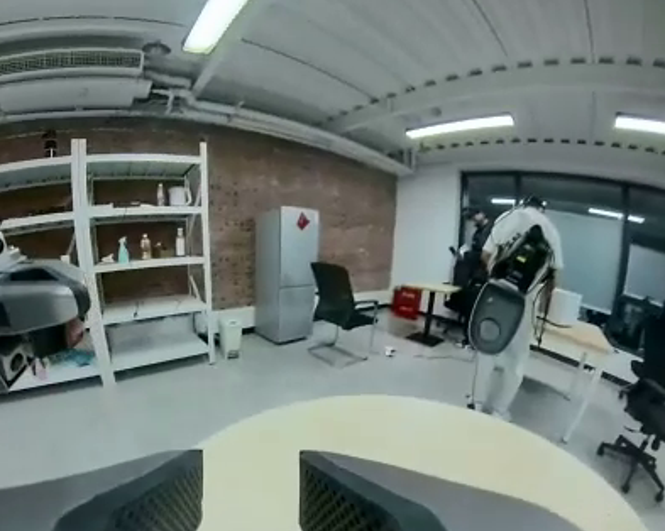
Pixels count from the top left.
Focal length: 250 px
Please report the distance between the lens and the point at x=322, y=104.
A: 1.6 m
B: 14.7 m
C: 7.0 m
D: 3.3 m
Answer:
D
From where the camera stands, is the point at x=34, y=457 or the point at x=168, y=301 closer?
A: the point at x=34, y=457
B: the point at x=168, y=301
Answer:
A
How far is the point at x=315, y=190 from where the picture was taken?
A: 3.9 m
B: 8.5 m
C: 40.6 m
D: 18.6 m
Answer:
A
If I'm looking through this camera, how far away is the point at x=156, y=426?
A: 4.0 m
B: 1.2 m
C: 2.2 m
D: 0.7 m
Answer:
B
